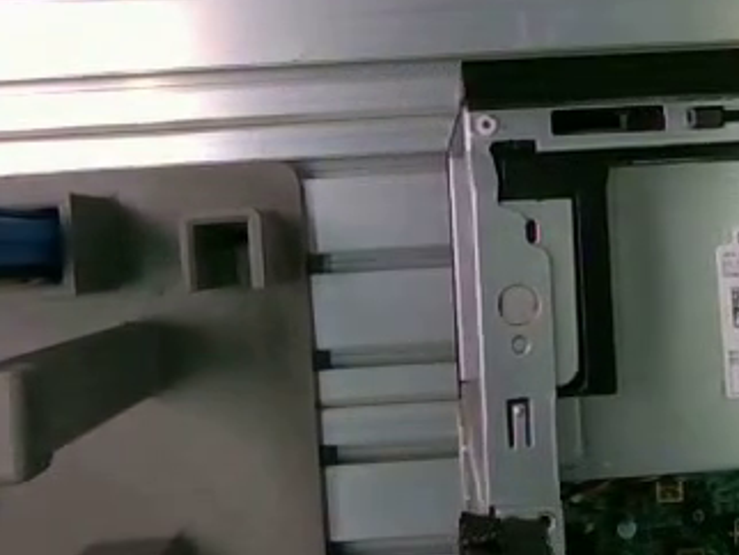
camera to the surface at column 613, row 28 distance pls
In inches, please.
14.5in
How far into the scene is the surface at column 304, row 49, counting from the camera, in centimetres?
37.8cm
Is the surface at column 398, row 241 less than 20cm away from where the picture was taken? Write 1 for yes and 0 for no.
0
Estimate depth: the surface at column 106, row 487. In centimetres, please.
38.7cm
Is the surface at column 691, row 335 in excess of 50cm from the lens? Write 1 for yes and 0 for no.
0
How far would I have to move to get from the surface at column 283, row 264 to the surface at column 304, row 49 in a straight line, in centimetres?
9.1cm
